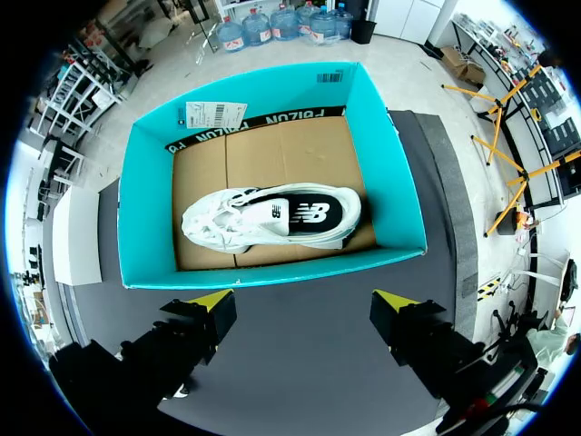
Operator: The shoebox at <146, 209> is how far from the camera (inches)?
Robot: Around 10.0 in.
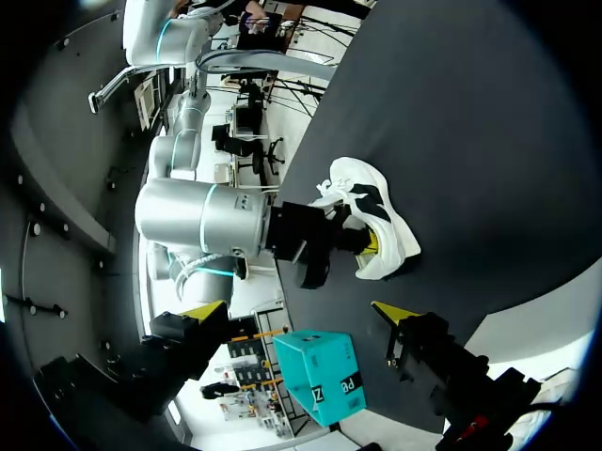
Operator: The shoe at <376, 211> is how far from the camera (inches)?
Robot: Around 12.8 in.
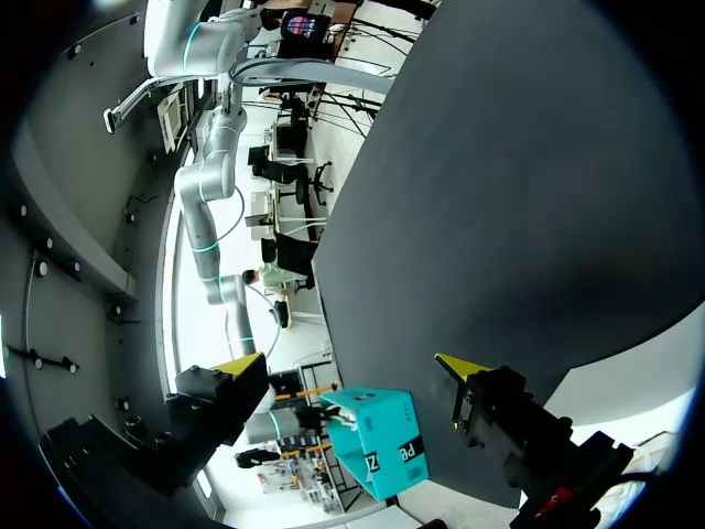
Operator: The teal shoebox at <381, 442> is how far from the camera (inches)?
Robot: Around 17.2 in.
